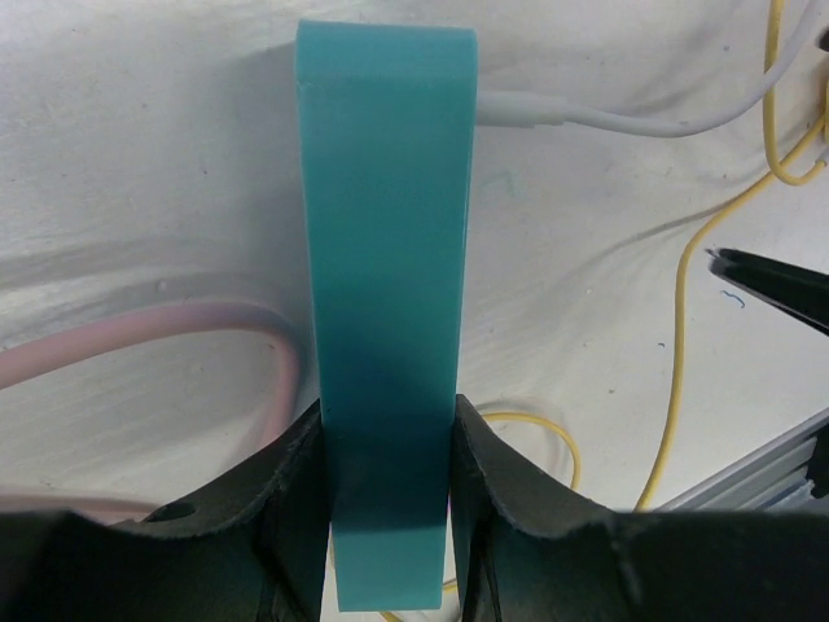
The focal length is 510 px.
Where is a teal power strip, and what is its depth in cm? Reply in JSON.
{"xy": [386, 91], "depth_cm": 8.3}
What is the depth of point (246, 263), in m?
0.139
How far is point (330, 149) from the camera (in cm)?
8.7
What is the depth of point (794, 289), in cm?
9.3
